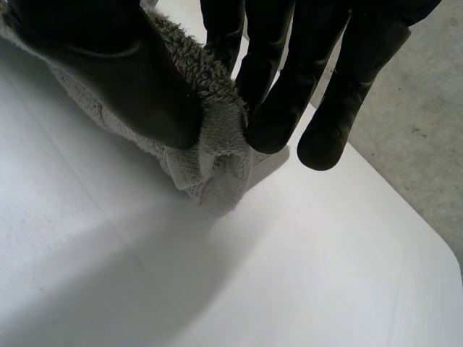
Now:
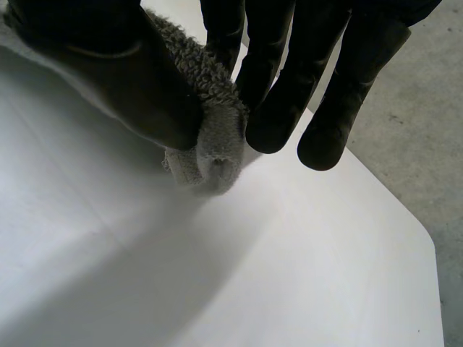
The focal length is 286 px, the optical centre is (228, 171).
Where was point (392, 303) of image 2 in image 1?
[419, 329]
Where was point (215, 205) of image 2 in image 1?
[237, 223]
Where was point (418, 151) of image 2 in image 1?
[442, 165]
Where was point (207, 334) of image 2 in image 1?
out of view
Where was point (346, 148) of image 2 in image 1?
[364, 159]
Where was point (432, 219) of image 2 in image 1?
[457, 237]
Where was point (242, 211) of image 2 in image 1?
[264, 229]
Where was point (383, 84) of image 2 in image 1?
[406, 95]
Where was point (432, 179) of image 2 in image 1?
[457, 195]
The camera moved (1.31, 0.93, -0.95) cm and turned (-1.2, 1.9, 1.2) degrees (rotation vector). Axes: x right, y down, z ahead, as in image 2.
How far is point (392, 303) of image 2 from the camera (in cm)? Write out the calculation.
Same point in image 1: (419, 329)
Lens distortion: small
With the camera's turn undone = (419, 329) rotated by (1.2, -1.9, -1.2) degrees = (407, 314)
Disparity in x = 407 − 392 = 15 px
Pixels from centre = 407 − 228 = 179 px
Depth = (focal length × move right − pixels from centre × move ahead) ÷ disparity = (286 × 1.31 − 179 × (-0.95)) ÷ 15 = (374.66 − (-170.05)) ÷ 15 = 544.71 ÷ 15 = 36.3 cm
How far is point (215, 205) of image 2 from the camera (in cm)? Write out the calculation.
Same point in image 1: (237, 223)
Lens distortion: small
With the camera's turn undone = (237, 223) rotated by (1.2, -1.9, -1.2) degrees = (229, 217)
Disparity in x = 229 − 215 = 14 px
Pixels from centre = 229 − 228 = 1 px
Depth = (focal length × move right − pixels from centre × move ahead) ÷ disparity = (286 × 1.31 − 1 × (-0.95)) ÷ 14 = (374.66 − (-0.95)) ÷ 14 = 375.61 ÷ 14 = 26.8 cm
